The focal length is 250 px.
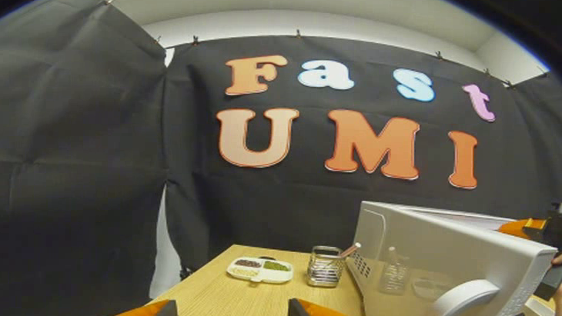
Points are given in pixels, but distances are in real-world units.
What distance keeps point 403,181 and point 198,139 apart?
0.88m

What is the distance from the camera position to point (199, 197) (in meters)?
1.04

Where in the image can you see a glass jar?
[326,267]

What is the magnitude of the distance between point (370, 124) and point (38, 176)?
113.1cm

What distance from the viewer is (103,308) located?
0.56m

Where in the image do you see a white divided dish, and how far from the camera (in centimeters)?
[261,268], 58.4 centimeters

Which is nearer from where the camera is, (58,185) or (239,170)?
(58,185)

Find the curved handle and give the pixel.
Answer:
(459, 301)

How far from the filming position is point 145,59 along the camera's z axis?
965 millimetres

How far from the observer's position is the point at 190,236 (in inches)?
39.85

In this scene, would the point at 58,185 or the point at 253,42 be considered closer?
the point at 58,185

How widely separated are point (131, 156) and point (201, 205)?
0.40 metres

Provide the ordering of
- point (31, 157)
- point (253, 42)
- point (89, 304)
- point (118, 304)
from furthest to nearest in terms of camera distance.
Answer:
point (253, 42), point (118, 304), point (89, 304), point (31, 157)

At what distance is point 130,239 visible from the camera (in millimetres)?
784

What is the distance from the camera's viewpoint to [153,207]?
948 millimetres

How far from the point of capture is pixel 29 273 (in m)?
0.33

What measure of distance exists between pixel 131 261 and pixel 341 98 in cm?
114.2

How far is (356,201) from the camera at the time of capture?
2.859 ft

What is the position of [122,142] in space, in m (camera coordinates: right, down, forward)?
(-0.591, -0.096, 0.798)

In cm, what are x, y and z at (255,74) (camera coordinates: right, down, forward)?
(-9.3, -42.6, 104.6)
